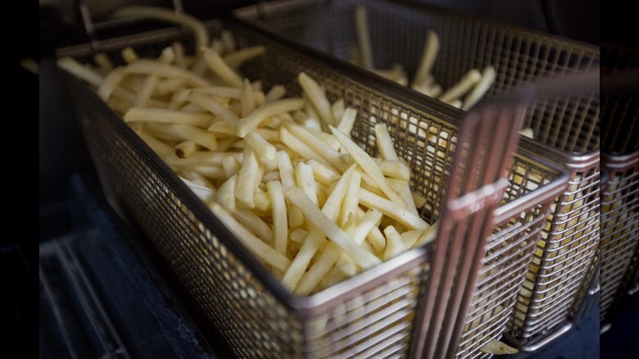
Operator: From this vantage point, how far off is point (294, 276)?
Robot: 38.3 centimetres
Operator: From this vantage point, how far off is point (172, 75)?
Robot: 56.1 centimetres
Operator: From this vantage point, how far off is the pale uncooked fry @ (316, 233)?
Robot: 40.3 centimetres
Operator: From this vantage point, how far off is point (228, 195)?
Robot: 43.1 centimetres
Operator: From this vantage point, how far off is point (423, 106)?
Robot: 49.6 centimetres
